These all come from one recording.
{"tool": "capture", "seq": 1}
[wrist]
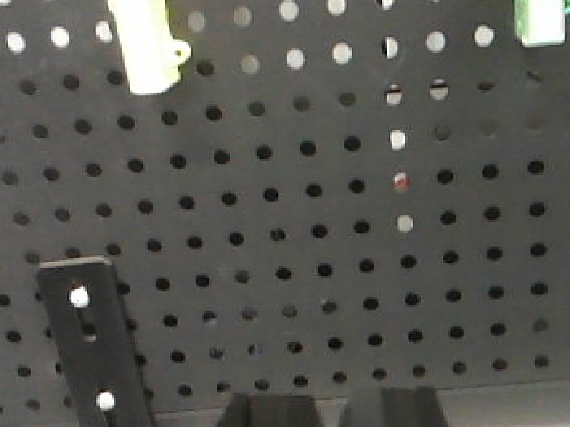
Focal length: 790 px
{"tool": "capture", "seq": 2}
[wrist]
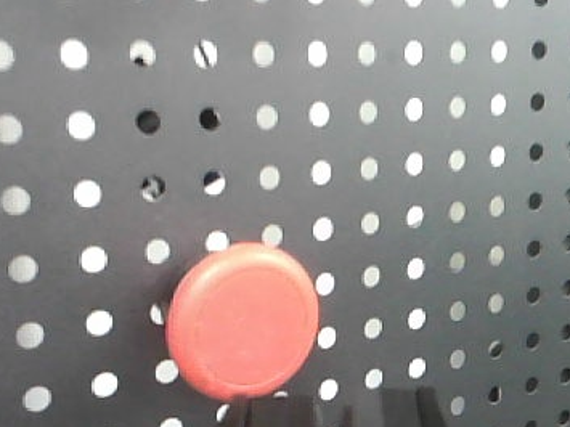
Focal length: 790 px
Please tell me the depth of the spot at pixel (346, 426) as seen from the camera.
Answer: 0.103 meters
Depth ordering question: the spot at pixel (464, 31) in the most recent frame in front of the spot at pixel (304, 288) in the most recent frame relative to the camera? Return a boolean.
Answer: false
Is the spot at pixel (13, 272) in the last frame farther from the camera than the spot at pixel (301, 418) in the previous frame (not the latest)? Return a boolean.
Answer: true
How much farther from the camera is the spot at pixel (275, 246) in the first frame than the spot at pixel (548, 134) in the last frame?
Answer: 0.054 meters
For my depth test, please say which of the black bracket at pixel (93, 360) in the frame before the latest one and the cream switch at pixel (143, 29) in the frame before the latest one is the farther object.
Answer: the black bracket
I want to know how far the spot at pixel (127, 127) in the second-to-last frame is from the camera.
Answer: 0.295 meters
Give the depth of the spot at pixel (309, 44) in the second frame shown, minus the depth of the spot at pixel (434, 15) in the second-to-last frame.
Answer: -0.063 meters
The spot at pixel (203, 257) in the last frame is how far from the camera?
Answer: 0.200 meters
